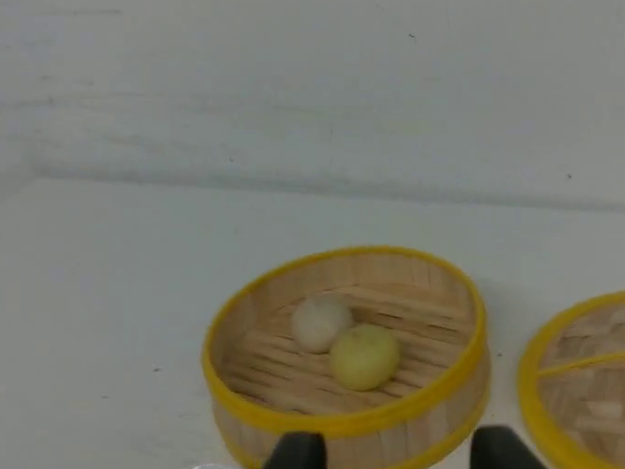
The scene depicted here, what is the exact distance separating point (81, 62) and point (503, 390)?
663mm

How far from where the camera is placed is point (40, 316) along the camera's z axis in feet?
2.802

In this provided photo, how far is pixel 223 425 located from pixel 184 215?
406 millimetres

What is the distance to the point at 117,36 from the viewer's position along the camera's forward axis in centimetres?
98.7

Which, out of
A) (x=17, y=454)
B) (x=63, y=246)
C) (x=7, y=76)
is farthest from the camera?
(x=7, y=76)

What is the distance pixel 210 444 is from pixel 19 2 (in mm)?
629

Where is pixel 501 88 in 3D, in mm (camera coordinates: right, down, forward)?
(184, -142, 814)

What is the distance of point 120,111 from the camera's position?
104.9cm

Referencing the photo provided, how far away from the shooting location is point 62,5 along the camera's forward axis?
0.994m

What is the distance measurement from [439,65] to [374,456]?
16.68 inches

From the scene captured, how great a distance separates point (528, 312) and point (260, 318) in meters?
0.232

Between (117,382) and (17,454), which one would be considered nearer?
(17,454)

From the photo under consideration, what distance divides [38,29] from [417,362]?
658 millimetres

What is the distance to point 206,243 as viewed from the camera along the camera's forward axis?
92.0 centimetres

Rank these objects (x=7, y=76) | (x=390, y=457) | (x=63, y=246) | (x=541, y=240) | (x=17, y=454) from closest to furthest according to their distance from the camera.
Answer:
(x=390, y=457) → (x=17, y=454) → (x=541, y=240) → (x=63, y=246) → (x=7, y=76)

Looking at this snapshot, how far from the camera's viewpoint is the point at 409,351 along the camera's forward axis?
0.656m

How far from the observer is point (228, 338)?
2.224 feet

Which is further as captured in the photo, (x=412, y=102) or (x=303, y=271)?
(x=412, y=102)

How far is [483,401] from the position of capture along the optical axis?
61.8 centimetres

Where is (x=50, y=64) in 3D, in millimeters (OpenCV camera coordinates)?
(-319, -206, 1057)

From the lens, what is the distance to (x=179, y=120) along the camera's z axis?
3.334 ft

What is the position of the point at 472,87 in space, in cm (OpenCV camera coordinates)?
(15.9, -14.5, 82.7)

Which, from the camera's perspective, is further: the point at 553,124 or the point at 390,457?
the point at 553,124
